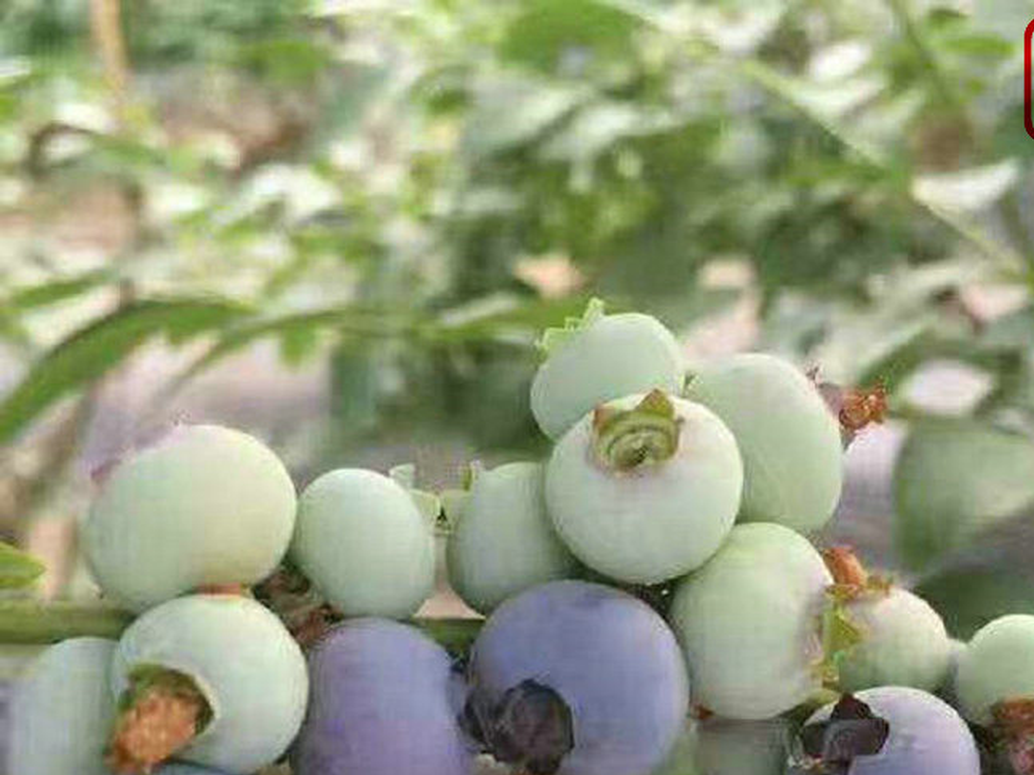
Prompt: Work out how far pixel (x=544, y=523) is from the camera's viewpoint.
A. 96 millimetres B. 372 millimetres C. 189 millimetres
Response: C

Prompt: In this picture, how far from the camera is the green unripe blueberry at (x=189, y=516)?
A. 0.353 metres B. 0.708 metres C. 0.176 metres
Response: C

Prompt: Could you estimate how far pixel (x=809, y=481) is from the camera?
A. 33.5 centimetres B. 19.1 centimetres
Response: B

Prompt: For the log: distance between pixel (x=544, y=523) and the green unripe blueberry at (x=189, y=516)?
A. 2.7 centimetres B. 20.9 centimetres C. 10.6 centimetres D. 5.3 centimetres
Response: A

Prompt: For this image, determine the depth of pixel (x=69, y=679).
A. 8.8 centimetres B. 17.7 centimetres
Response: B

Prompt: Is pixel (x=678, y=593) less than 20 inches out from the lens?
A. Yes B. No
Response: A

